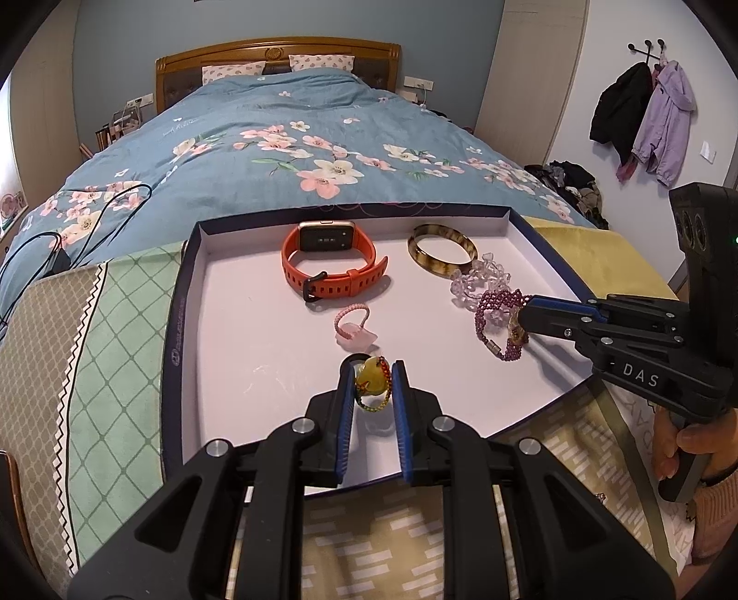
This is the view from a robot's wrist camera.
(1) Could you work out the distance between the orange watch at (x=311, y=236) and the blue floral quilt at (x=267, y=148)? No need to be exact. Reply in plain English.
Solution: Around 39 cm.
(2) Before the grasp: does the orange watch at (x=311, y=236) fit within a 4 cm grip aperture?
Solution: no
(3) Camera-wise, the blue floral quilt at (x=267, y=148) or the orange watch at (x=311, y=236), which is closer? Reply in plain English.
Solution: The orange watch, by the look of it.
